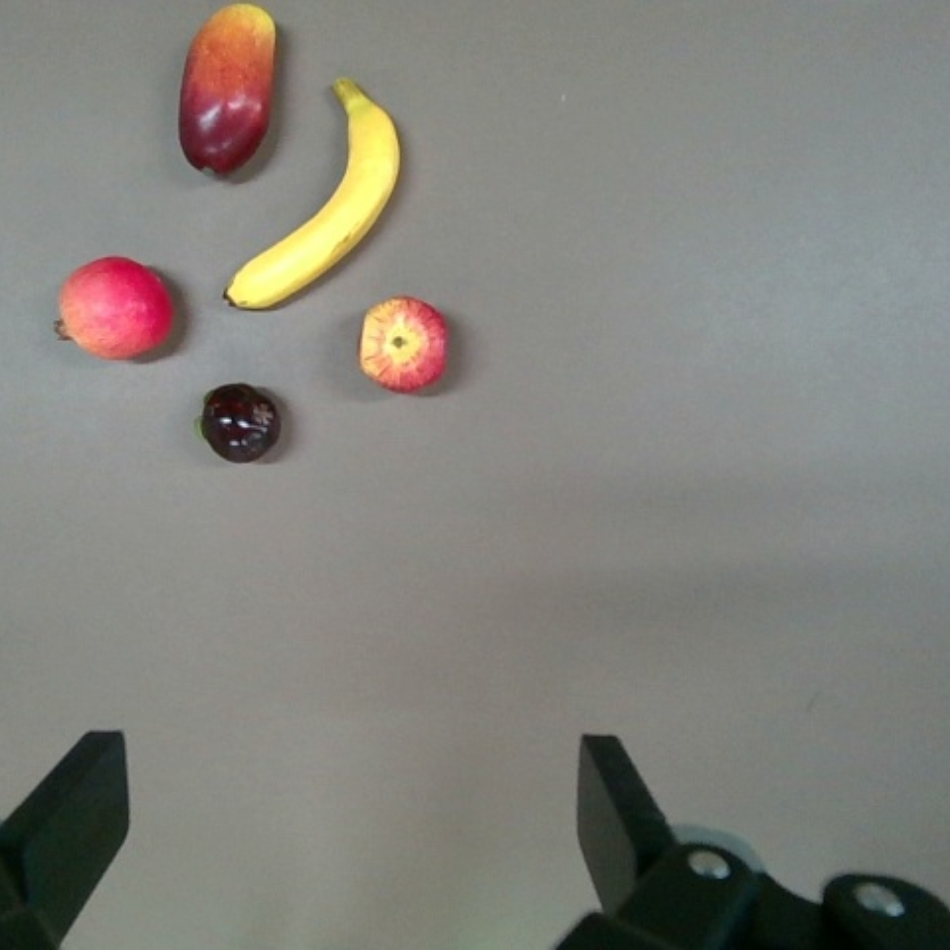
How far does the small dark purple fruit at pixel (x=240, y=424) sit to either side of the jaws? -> Left 109 mm
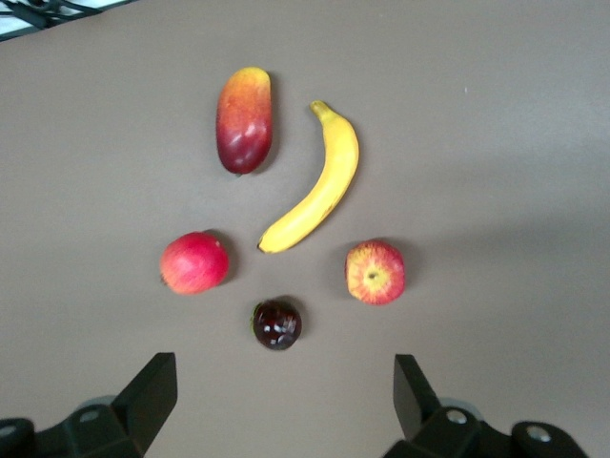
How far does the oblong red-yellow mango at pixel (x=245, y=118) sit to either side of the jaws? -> Left 59 mm
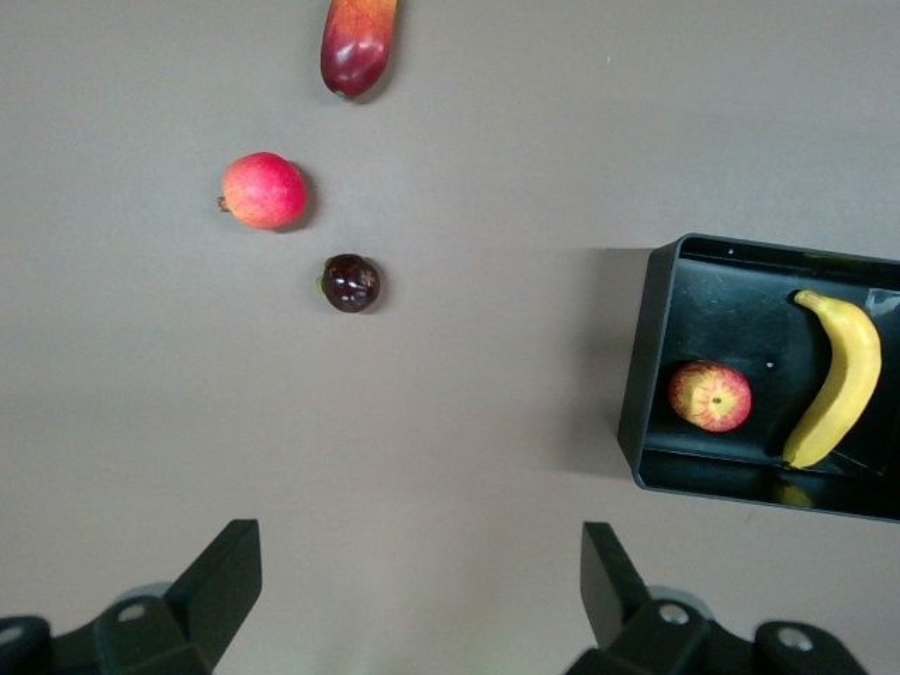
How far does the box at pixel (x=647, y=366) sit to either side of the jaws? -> Right 197 mm
